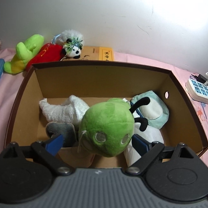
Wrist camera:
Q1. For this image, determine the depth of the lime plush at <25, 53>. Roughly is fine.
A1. 0.30m

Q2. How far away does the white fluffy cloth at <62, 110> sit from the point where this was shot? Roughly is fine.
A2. 0.22m

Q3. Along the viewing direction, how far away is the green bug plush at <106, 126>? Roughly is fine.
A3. 0.13m

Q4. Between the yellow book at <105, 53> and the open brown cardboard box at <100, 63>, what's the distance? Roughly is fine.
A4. 0.24m

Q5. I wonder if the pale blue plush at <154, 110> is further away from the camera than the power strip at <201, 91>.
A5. Nope

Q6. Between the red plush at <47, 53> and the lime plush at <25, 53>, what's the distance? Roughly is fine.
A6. 0.08m

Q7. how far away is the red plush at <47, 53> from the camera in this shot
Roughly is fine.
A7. 0.34m

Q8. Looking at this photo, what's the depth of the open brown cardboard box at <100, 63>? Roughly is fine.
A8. 0.23m

